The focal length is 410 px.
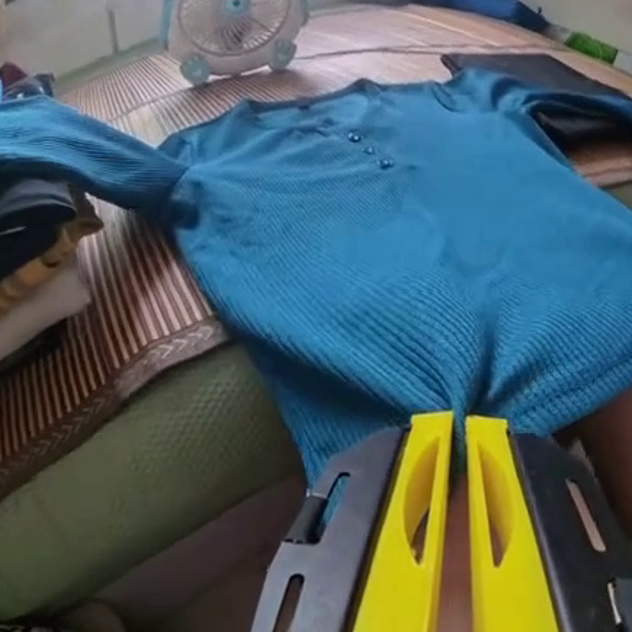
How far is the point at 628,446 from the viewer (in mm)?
276

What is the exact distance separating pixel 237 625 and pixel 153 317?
606 millimetres

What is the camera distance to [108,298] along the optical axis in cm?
47.5

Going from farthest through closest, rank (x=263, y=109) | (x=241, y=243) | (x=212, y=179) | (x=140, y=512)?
1. (x=263, y=109)
2. (x=212, y=179)
3. (x=241, y=243)
4. (x=140, y=512)

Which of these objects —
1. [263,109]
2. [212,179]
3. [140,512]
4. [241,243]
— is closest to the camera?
[140,512]

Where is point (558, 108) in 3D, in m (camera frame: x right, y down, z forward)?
(0.391, -0.409, 0.633)

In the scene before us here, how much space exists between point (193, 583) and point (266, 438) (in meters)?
0.439

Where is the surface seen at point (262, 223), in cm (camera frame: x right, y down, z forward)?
(-6.4, -10.7, 49.1)

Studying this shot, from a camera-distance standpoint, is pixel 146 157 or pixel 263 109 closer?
pixel 146 157

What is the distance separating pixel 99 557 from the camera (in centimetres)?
36.8

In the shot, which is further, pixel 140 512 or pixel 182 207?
pixel 182 207

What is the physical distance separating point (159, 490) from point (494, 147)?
62.0 centimetres

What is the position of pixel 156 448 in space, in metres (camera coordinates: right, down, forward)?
(-0.163, 0.117, 0.389)

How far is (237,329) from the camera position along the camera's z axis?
1.312 ft

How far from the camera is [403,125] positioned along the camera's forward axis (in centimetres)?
66.8

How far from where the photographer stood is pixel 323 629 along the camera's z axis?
5.8 centimetres

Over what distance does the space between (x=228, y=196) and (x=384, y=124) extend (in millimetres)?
307

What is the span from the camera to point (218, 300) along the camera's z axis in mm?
429

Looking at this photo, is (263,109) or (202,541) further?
(263,109)

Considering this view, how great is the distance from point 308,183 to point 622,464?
1.614 feet

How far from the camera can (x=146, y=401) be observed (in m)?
0.396

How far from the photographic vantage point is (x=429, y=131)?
647mm

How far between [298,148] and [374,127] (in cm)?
13.3
